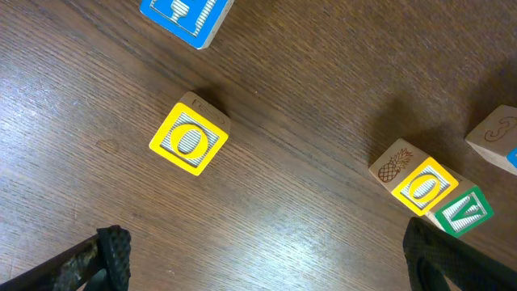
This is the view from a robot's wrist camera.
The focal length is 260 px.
Query: Interpolating halfway from the block seen at 191,137 toward the small cube seen at 464,210, is the new point to the left or right of where you started?
Result: Right.
Query: If every pixel's x is replaced by image width minus x, does the small cube seen at 464,210 then sit to the left or right of the block seen at 191,137?
Result: Left.
